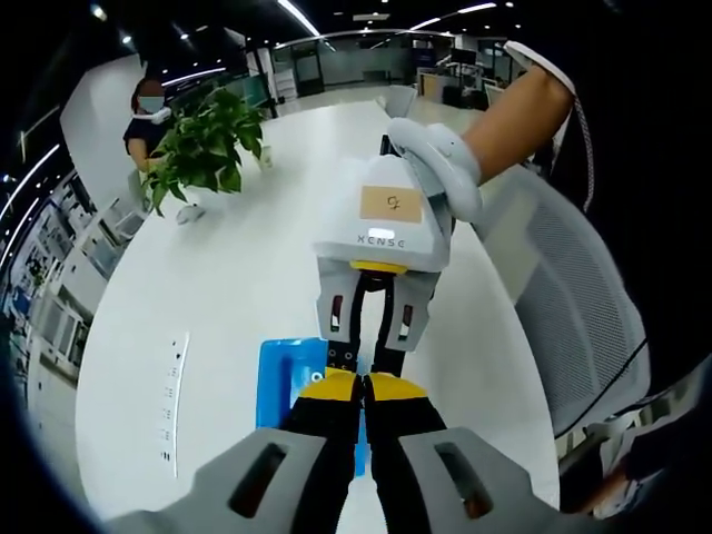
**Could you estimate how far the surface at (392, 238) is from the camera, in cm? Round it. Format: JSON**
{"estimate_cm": 9}

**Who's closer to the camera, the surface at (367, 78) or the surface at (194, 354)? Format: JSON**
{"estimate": "surface at (194, 354)"}

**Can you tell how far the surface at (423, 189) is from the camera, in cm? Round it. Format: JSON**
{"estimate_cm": 10}

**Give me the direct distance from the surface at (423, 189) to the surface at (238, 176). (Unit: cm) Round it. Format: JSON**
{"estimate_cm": 55}

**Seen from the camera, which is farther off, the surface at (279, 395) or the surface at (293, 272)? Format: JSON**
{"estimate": "surface at (293, 272)"}

